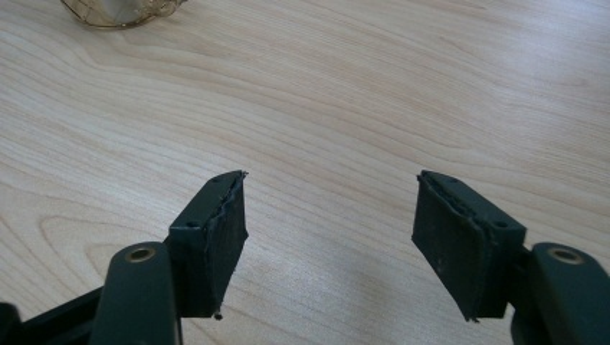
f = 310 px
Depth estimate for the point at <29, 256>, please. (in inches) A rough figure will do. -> It's roughly 5 inches from the lens.
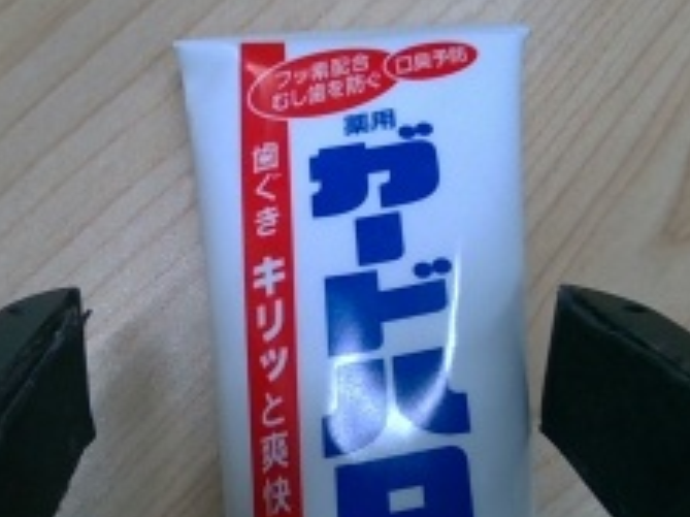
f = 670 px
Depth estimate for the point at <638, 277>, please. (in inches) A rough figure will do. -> It's roughly 5 inches from the lens.
